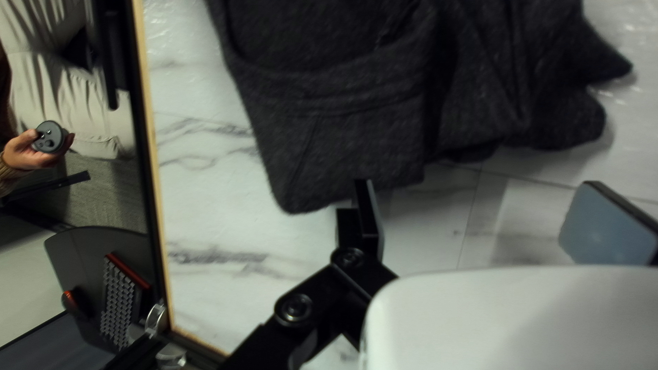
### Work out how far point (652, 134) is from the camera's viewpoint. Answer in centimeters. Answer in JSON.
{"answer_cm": 19.8}

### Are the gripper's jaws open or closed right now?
The gripper looks open, with a wide gap between its two jaws.

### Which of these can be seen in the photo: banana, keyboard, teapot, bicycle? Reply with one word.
Keyboard

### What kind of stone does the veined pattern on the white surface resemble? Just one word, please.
Marble

